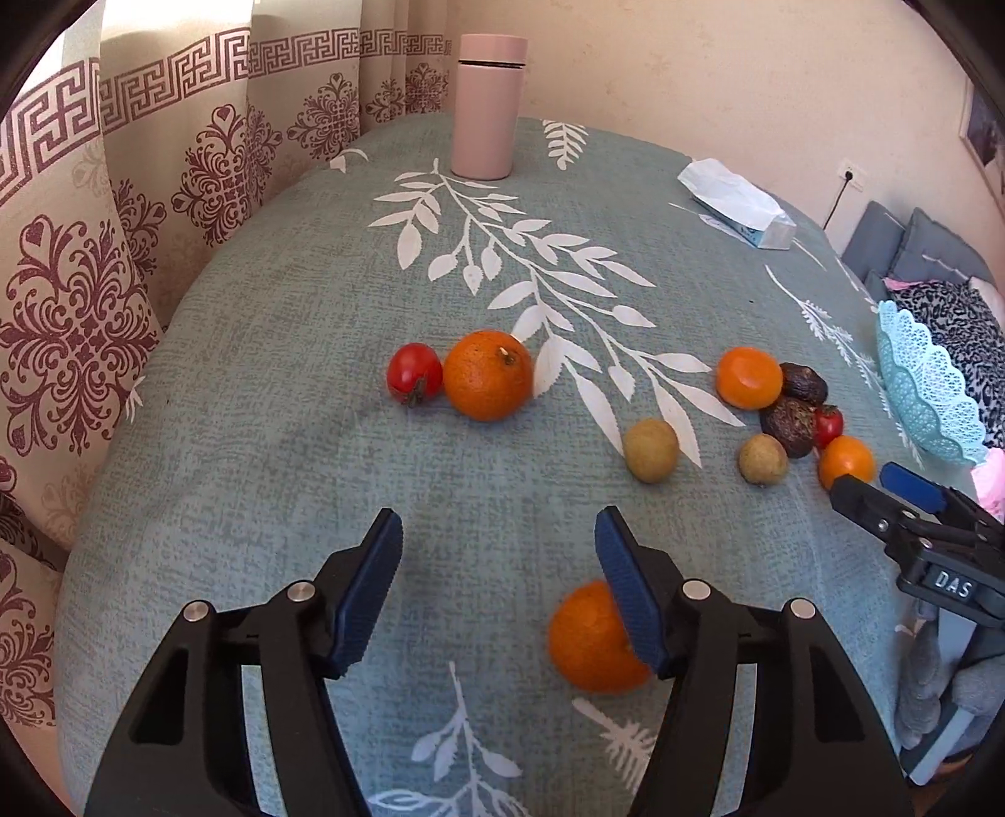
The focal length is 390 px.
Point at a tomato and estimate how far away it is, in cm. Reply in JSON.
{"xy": [413, 372], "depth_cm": 15.6}
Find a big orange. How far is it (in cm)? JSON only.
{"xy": [488, 376], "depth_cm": 15.3}
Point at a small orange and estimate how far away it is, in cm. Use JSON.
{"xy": [591, 641], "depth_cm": 9.5}
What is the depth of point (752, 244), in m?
0.350
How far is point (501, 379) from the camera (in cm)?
15.4
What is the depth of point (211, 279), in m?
0.173
